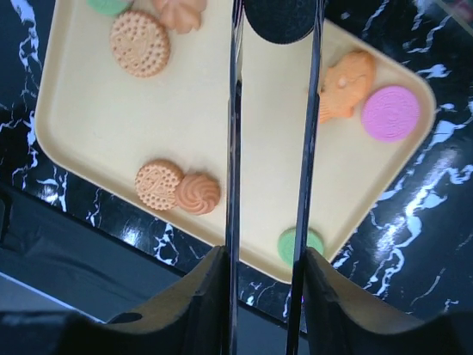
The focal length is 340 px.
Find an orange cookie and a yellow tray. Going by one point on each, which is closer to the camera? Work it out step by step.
Orange cookie: at (139, 40), depth ≈ 26.6 cm
Yellow tray: at (105, 120), depth ≈ 30.9 cm
Depths: 26.6 < 30.9
Closer to the camera: orange cookie
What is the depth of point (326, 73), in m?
0.27
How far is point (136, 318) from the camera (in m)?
0.07
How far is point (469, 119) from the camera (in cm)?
27.0
